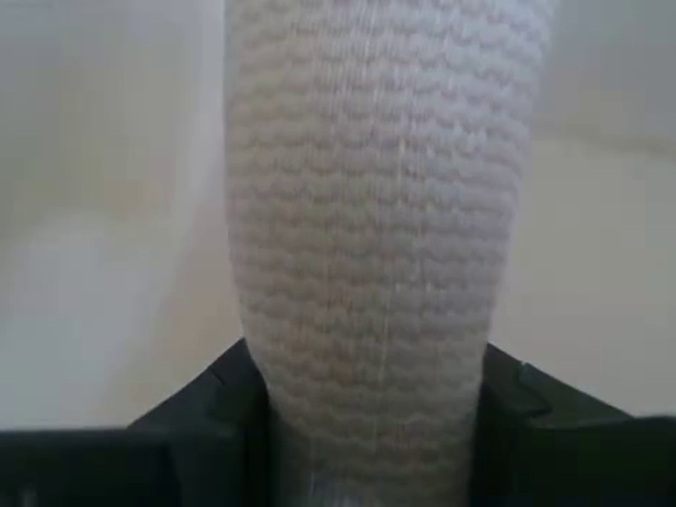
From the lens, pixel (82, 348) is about 243 millimetres away.
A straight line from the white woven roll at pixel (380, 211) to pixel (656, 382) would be 205 millimetres long.
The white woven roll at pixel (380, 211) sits 63 millimetres from the camera.
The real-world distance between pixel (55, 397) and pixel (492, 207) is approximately 262 millimetres.
